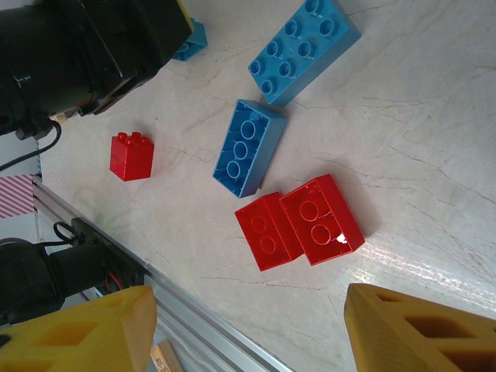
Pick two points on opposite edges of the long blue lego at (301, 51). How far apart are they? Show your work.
Physical span ~ 3.4 cm
Edges: (281, 29), (320, 72)
Apparent span = sqrt((320 - 281)**2 + (72 - 29)**2) = 58 px
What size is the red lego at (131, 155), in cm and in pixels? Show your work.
Physical span ~ 5.0 cm
Edges: (130, 179), (133, 132)
Apparent span = sqrt((133 - 130)**2 + (179 - 132)**2) = 47 px
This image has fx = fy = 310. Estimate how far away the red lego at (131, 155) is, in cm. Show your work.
Depth = focal length * physical span / apparent span = 310 * 5.0 / 47 = 33.0 cm
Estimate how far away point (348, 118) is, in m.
0.185
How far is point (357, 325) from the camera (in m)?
0.084
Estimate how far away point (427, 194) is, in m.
0.164
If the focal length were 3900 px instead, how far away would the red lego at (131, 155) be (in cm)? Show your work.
Depth = focal length * physical span / apparent span = 3900 * 5.0 / 47 = 414.9 cm
